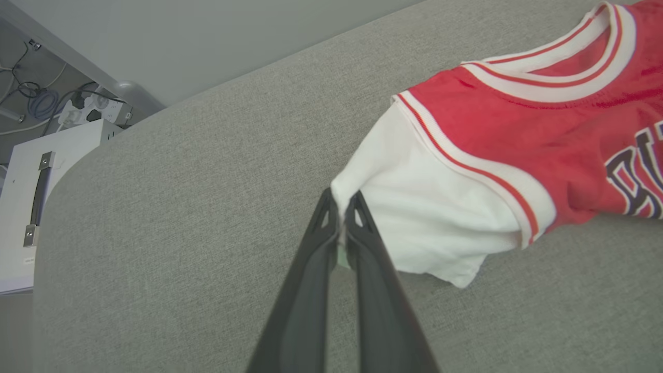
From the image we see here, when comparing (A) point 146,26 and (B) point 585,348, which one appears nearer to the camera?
(B) point 585,348

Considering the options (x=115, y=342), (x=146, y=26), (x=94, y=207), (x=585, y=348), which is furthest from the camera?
(x=146, y=26)

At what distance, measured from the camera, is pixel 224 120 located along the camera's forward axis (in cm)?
23.8

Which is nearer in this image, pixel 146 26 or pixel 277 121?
pixel 277 121

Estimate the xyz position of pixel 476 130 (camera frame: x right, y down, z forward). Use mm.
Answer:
(105, -34, 178)

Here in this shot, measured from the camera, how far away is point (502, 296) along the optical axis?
6.14 inches

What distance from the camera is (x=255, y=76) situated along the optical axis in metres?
0.263

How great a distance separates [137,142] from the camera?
0.832 feet

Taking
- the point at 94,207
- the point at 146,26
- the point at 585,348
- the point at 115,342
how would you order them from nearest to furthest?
1. the point at 585,348
2. the point at 115,342
3. the point at 94,207
4. the point at 146,26

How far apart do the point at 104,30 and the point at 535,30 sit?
1.815ft

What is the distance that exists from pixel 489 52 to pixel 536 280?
192 mm

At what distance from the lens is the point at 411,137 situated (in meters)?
0.171

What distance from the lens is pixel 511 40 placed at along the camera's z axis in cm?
22.5

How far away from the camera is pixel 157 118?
0.269m

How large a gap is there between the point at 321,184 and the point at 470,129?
0.377ft

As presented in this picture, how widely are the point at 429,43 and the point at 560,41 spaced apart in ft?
0.375

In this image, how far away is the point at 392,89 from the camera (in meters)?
0.220

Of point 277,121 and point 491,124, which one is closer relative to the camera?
point 491,124

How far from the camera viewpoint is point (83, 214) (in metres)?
0.231

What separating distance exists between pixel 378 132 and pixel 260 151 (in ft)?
0.343

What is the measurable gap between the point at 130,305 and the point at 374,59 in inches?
11.62

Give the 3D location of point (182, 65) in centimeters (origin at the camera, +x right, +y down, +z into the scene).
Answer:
(-27.1, -20.7, 45.5)

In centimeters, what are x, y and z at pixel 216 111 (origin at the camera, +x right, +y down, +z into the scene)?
(-11.1, -6.6, 24.7)
